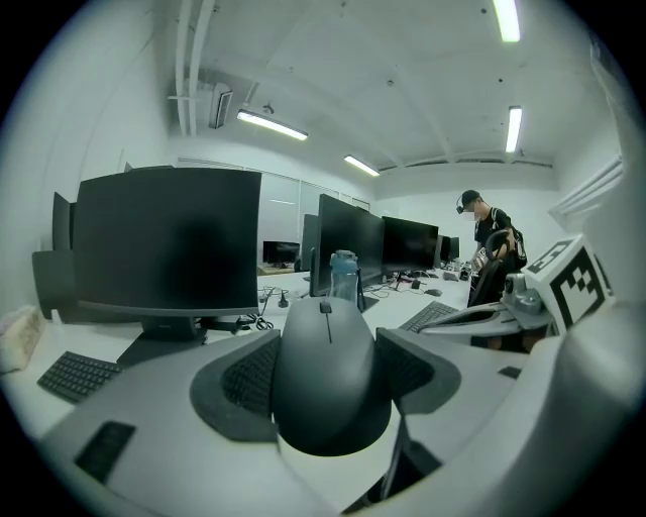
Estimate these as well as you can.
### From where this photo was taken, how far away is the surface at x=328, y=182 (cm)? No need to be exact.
355 centimeters.

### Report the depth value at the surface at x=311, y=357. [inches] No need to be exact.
3 inches.

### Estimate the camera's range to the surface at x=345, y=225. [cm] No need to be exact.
55 centimeters.

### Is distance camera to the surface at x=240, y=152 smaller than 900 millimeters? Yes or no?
No.

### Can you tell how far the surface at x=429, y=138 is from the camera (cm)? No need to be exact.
256 centimeters.

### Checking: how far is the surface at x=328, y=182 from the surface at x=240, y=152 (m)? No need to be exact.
2.07 meters.

